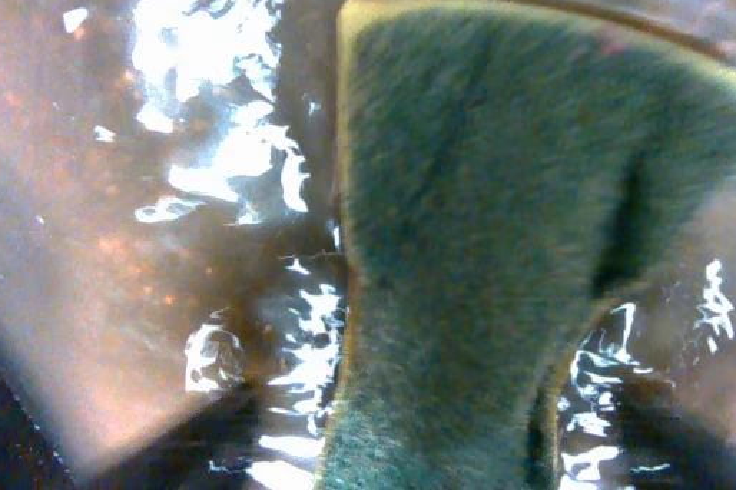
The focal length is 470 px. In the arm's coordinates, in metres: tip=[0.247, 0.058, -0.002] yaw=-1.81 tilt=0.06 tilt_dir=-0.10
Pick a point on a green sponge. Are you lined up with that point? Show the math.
Green sponge: pixel (547, 131)
Where the gripper would land: (436, 390)
Error right in the image ≈ 0.019 m
Error up in the image ≈ 0.054 m
Image right, in the arm's axes = (cos(yaw), sin(yaw)) = (cos(-1.81), sin(-1.81)) = (-0.237, -0.972)
Image up, in the arm's axes = (-sin(yaw), cos(yaw)) = (0.972, -0.237)
Move = error right × image right + error up × image up = 0.019 × (-0.237, -0.972) + 0.054 × (0.972, -0.237) = (0.048, -0.031) m
Target = tip + move = (0.247, 0.058) + (0.048, -0.031) = (0.295, 0.027) m
Distance to move = √(0.048² + (-0.031)²) = 0.057 m
Lined up (within 0.02 m)? 0.057 ≥ 0.02, so no
